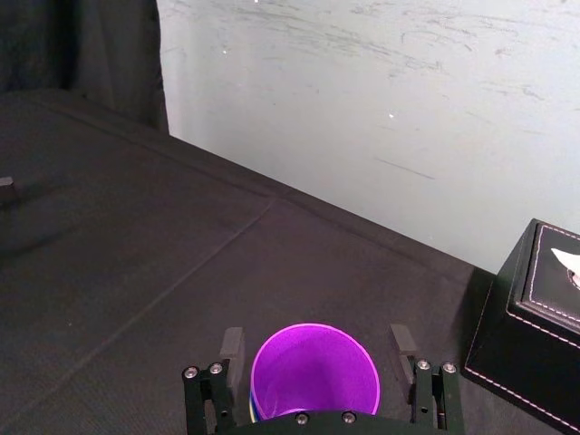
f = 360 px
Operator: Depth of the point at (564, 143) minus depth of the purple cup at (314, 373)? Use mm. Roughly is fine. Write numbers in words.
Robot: three hundred two millimetres
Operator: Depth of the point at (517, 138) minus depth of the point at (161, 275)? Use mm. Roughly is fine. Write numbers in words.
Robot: one hundred ninety-two millimetres
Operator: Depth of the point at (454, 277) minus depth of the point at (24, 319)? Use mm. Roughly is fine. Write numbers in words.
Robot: eighty-nine millimetres
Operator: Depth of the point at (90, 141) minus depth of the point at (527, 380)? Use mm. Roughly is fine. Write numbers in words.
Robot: two hundred ninety-one millimetres
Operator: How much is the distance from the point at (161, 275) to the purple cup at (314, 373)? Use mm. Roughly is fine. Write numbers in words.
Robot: two hundred five millimetres
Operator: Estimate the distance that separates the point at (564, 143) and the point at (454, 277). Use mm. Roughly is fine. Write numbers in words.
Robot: three hundred ten millimetres
